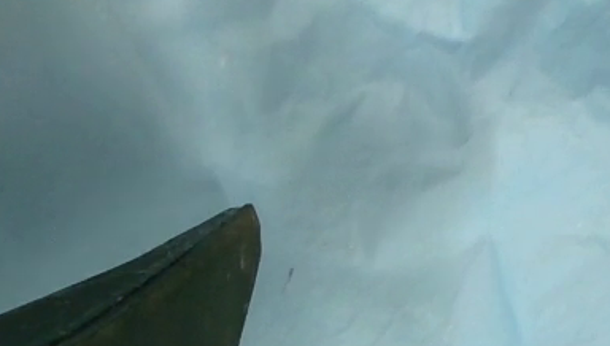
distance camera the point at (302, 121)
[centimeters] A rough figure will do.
17 centimeters
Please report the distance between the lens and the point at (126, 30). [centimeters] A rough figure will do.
16 centimeters
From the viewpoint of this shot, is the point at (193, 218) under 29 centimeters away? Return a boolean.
True
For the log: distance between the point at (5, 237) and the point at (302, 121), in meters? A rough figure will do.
0.07 meters
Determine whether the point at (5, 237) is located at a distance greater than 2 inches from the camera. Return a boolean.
True
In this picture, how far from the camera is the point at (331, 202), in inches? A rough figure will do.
7 inches
